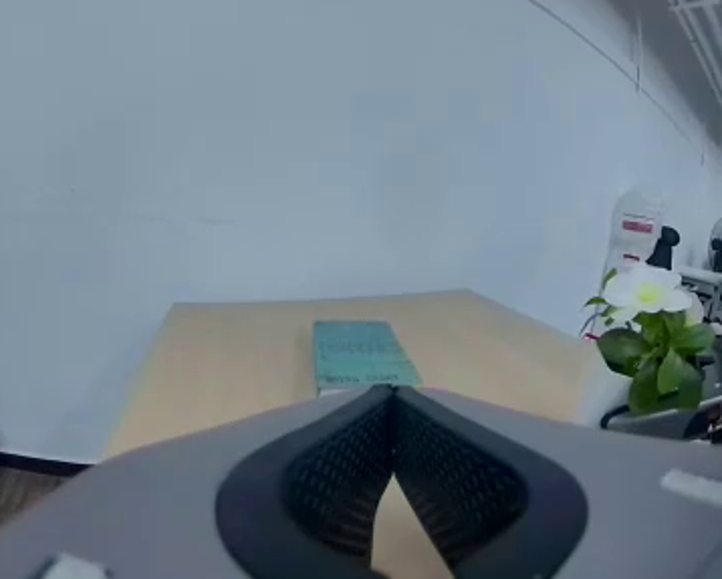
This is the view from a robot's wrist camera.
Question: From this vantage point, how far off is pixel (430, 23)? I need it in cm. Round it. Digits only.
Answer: 80

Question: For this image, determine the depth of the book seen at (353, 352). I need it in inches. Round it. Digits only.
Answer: 22

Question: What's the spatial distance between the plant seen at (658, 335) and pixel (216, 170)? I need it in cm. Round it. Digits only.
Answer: 93

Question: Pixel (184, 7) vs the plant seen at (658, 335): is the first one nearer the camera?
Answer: No

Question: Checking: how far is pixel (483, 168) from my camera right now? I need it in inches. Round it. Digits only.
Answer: 41

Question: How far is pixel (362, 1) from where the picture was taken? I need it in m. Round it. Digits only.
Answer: 0.72

